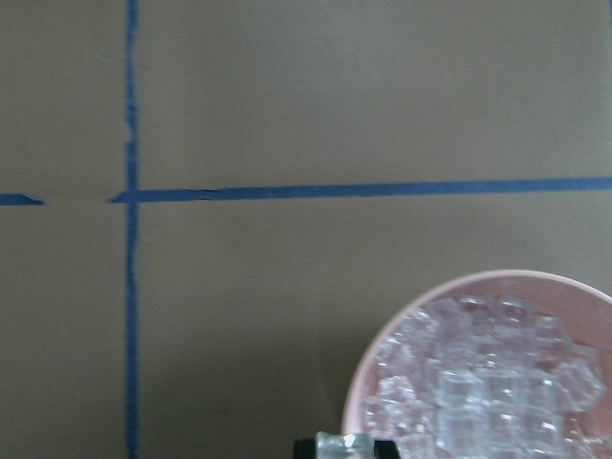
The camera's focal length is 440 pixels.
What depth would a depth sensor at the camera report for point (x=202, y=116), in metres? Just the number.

0.37

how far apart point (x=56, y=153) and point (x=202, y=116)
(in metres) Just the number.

0.13

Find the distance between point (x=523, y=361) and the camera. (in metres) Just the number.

0.29

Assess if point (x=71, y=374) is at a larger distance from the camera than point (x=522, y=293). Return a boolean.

true

